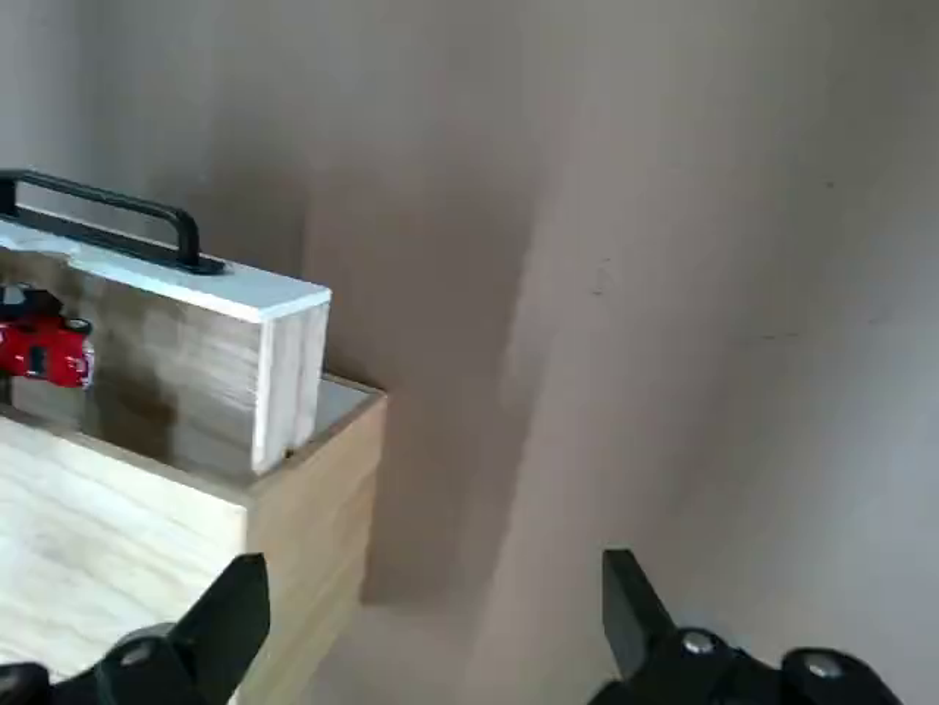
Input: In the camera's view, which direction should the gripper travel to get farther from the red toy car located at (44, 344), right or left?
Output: right
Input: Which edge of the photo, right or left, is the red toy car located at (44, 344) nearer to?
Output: left
